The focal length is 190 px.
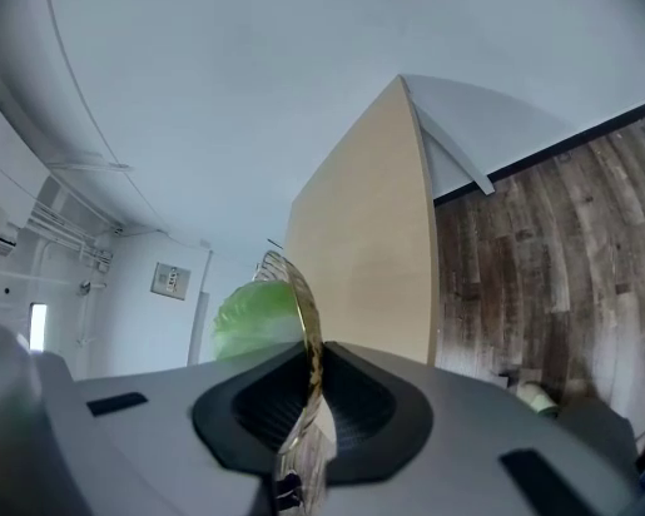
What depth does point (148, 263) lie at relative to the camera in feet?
7.624

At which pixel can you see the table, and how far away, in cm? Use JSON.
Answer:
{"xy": [368, 254], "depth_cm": 41.6}

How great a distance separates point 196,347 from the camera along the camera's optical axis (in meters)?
2.482

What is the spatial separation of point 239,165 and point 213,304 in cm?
251.3

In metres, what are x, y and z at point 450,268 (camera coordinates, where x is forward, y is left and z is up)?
(0.917, -0.691, -0.059)

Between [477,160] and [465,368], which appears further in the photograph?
[465,368]

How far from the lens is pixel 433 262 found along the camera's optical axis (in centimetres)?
27.5

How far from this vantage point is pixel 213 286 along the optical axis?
109.08 inches

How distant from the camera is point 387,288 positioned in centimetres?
34.1

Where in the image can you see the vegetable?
(252, 319)

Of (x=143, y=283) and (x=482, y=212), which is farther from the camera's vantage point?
(x=143, y=283)

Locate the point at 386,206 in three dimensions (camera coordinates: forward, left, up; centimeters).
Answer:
(39.8, -14.1, 11.4)

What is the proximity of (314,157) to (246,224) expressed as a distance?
122.4 cm

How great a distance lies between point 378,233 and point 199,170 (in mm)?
1228

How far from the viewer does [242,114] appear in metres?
0.649

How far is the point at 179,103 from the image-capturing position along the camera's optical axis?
555 mm

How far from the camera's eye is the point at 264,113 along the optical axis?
2.111ft

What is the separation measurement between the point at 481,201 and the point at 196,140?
1.534 metres

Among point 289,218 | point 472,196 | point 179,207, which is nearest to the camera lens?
point 472,196
